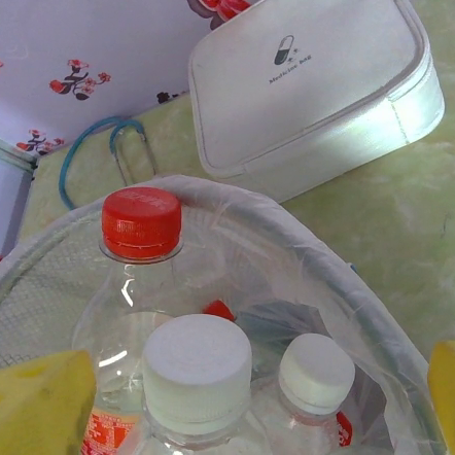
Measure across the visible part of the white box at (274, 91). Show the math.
True size ≈ 26.0 cm
Edges: (194, 128), (422, 25)
Size in pixels = sqrt((422 - 194)^2 + (128 - 25)^2) = 250 px
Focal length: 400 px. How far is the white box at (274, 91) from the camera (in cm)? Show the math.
Distance from the camera = focal length * true size / size in pixels = 400 * 26.0 / 250 = 41.6 cm
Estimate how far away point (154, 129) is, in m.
0.670
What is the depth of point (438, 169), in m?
0.399
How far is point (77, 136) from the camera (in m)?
0.817
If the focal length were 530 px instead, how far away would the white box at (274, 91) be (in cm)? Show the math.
Distance from the camera = focal length * true size / size in pixels = 530 * 26.0 / 250 = 55.1 cm
